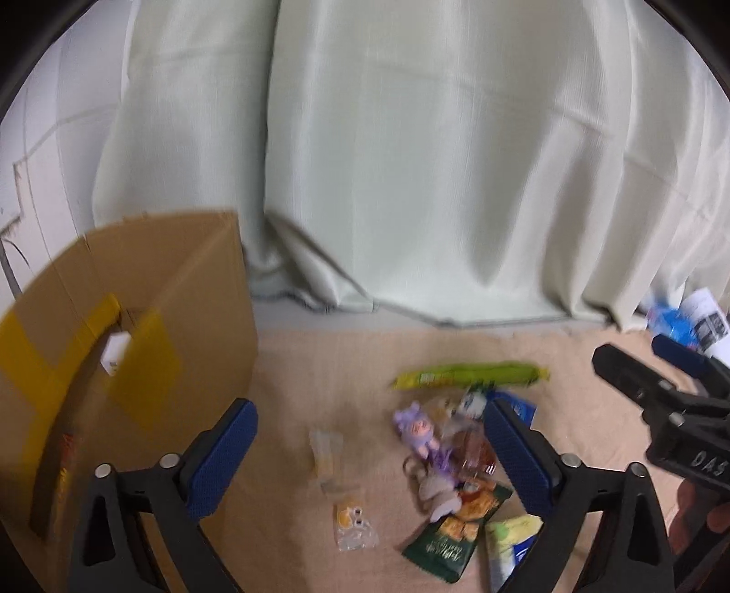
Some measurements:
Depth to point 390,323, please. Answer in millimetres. 350 mm or so.
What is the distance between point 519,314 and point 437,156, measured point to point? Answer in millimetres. 258 mm or so.
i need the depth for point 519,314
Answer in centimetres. That's 38.2 cm.
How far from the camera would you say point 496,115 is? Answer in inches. Depth: 8.9 in.
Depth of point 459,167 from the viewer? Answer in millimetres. The camera is 276 mm from point 459,167.
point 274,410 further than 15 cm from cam yes
